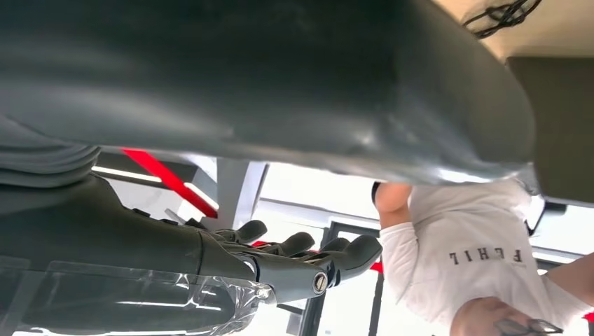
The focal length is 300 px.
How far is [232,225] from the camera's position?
4.331ft

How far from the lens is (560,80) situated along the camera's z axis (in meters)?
0.359

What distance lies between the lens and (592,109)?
31.9 centimetres

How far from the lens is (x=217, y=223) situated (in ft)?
4.374

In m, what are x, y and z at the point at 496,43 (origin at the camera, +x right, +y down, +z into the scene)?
(0.267, -0.172, 0.397)

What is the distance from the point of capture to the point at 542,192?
0.265 metres

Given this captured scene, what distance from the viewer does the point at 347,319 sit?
3.341 meters

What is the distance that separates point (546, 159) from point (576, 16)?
7.69 inches

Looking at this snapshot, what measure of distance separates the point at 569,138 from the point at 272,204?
399.3 centimetres

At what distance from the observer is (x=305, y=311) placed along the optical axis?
3.438m

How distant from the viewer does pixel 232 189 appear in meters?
1.415

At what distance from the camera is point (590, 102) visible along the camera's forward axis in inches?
12.87

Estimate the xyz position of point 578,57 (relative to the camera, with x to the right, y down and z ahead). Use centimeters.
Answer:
(36.1, -14.7, 38.2)

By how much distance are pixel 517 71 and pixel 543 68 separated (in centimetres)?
3.1

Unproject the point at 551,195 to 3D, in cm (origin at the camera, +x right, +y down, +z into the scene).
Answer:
(22.4, 2.1, 26.1)
